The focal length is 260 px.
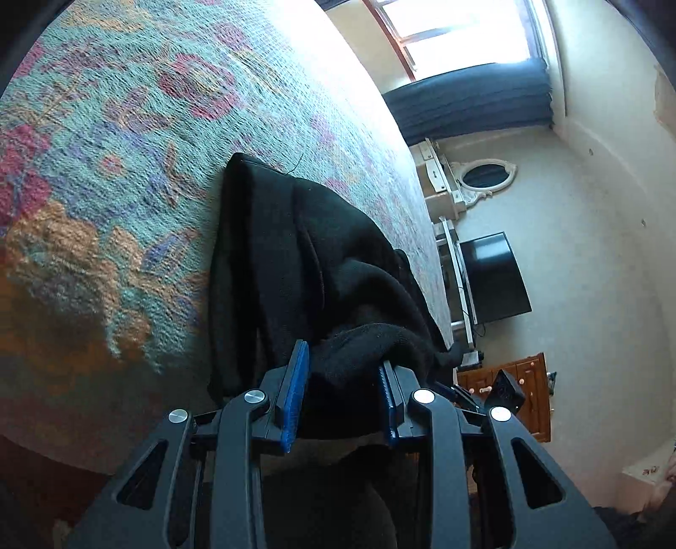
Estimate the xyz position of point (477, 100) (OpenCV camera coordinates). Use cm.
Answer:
(170.1, -226.8, 229.9)

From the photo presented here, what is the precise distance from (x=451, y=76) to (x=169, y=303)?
3.42 m

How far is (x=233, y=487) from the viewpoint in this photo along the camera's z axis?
4.2 cm

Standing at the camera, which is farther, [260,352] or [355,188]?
[355,188]

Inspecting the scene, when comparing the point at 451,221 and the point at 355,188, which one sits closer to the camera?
the point at 355,188

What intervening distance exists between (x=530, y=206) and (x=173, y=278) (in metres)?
3.21

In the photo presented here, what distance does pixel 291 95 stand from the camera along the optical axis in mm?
247

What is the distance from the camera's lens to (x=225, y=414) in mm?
67

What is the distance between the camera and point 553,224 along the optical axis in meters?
2.05

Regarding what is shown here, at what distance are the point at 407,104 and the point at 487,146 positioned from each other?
1282 mm

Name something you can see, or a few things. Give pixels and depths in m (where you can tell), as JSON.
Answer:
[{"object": "wooden dresser", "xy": [536, 398], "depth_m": 1.321}, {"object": "oval mirror", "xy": [484, 175]}, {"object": "pants", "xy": [304, 262], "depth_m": 0.164}, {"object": "TV", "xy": [494, 279], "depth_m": 1.995}]

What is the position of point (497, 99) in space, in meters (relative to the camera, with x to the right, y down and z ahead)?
(1.981, -2.301, 2.200)

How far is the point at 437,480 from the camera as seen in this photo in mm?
45

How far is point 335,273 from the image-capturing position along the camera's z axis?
0.18 m

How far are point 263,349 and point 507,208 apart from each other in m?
3.11

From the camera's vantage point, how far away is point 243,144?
16.3 centimetres

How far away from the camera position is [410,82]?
237.2 cm

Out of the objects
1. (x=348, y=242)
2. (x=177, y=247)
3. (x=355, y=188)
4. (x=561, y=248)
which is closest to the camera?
(x=177, y=247)
